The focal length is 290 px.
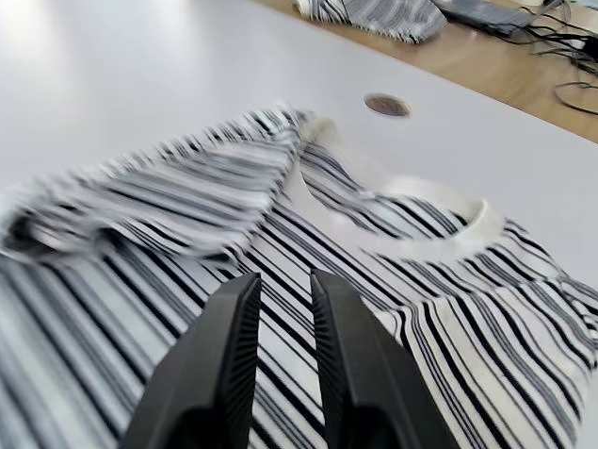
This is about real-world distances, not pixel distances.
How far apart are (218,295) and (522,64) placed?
0.554 metres

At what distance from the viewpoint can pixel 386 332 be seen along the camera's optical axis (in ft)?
0.216

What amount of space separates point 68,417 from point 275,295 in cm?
9.2

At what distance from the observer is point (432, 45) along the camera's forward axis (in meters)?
0.451

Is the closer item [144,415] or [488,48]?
[144,415]

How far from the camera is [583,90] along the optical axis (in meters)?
0.397

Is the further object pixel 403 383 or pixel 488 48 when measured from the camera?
pixel 488 48

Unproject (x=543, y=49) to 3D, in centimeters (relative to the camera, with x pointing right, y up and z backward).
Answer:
(40.3, 28.7, -48.8)

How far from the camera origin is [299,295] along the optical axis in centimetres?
14.9

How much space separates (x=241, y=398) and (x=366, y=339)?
0.103 feet

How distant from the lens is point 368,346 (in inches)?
2.43

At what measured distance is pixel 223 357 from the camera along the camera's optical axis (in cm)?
6.0

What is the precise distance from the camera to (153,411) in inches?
2.05

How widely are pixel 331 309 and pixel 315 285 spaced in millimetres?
18

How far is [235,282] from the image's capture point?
88mm

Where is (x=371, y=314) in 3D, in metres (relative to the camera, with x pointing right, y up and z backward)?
(0.018, -0.023, -0.070)

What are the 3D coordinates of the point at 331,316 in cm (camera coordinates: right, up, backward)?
(0.8, -2.3, -7.0)

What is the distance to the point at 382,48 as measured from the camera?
0.422m

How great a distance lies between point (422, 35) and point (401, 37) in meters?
0.033

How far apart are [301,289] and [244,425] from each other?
0.090m

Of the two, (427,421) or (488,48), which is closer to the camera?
(427,421)
